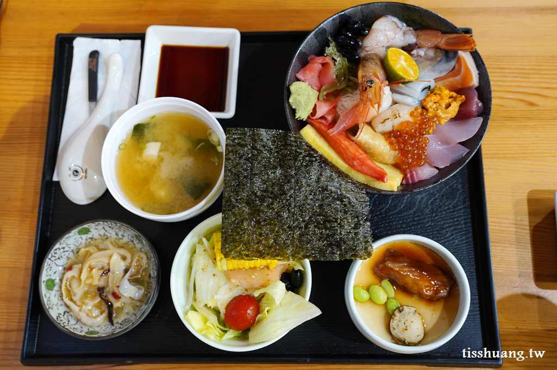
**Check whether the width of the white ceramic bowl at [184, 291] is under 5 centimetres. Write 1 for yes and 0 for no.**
0

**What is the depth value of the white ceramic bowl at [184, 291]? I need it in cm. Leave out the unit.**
32.7

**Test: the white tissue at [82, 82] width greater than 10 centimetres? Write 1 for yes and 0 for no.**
0

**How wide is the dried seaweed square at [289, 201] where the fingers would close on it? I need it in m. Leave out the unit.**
0.096

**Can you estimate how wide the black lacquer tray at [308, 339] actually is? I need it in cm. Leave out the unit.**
41.1

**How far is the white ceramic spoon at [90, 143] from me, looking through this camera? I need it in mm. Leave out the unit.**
366

